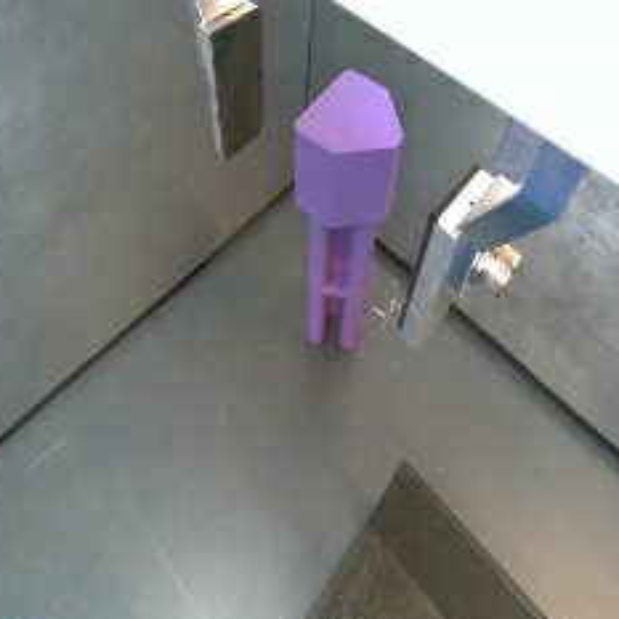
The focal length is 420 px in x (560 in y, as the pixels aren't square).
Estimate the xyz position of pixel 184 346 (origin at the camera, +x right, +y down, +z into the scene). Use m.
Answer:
(-0.099, 0.022, 0.328)

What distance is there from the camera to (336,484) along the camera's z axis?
284mm

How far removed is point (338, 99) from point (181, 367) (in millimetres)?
191

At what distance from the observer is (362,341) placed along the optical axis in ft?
1.100

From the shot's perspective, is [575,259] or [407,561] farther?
[575,259]

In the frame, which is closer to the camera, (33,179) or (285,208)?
(33,179)

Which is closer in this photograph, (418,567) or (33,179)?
(418,567)

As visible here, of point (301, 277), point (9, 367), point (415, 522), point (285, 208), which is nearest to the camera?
point (415, 522)

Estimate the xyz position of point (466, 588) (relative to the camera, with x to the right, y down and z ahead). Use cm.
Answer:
(8.8, 11.8, 23.8)

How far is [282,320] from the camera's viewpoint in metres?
0.342

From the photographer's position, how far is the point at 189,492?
278 millimetres

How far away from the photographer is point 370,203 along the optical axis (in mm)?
227

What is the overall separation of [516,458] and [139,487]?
0.858 feet

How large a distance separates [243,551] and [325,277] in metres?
0.143

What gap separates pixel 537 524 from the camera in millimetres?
277

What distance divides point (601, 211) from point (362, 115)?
19.4cm

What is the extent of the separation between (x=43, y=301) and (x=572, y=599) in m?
0.378

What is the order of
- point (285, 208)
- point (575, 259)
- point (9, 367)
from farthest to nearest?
1. point (285, 208)
2. point (575, 259)
3. point (9, 367)

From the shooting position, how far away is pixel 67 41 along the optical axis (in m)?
0.290

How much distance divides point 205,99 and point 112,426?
8.34 inches

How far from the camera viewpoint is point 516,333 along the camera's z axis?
0.318 metres

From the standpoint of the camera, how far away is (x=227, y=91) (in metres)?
0.137

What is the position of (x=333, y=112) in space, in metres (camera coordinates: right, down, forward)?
(0.012, -0.077, 0.217)
